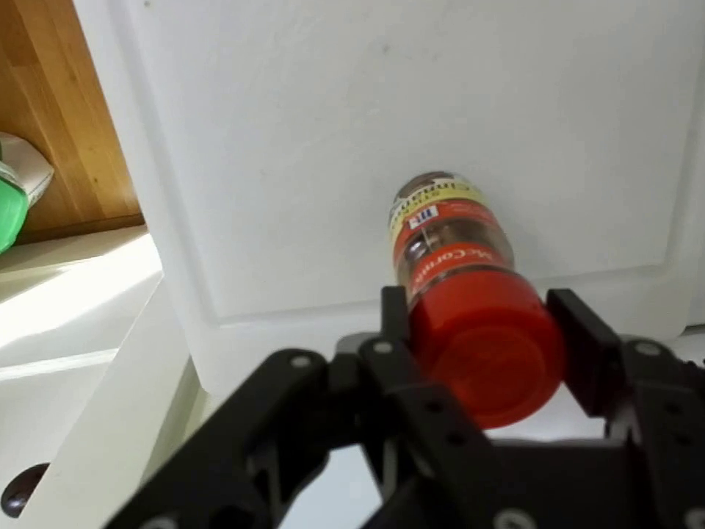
Measured from the camera, the point at column 507, row 336 is 138 mm away.
The range from the camera to the point at column 341, row 37 is 227 mm.
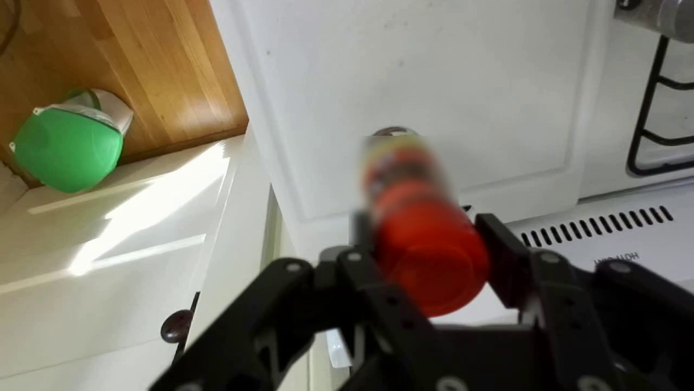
Measured from the camera, the point at column 75, row 217 is 1156 mm away.
The range from the camera to the point at column 98, row 259 is 952 mm.
